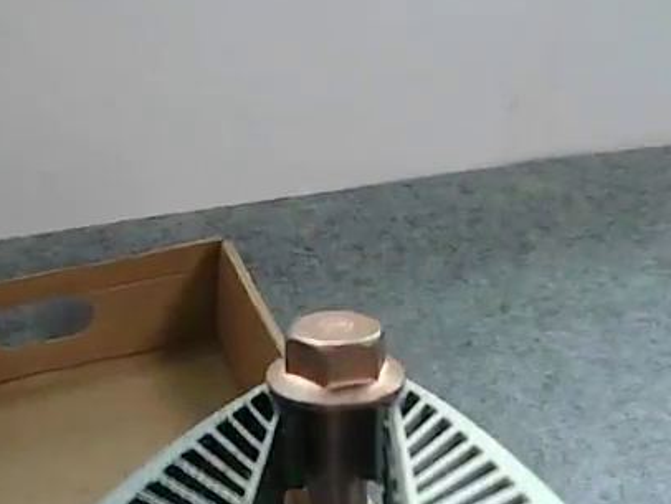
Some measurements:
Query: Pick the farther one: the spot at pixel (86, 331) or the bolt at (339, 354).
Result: the spot at pixel (86, 331)
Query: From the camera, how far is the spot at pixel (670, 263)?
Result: 19.6 inches
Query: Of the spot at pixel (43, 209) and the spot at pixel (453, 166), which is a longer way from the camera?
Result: the spot at pixel (453, 166)
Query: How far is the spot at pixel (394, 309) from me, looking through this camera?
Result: 16.4 inches
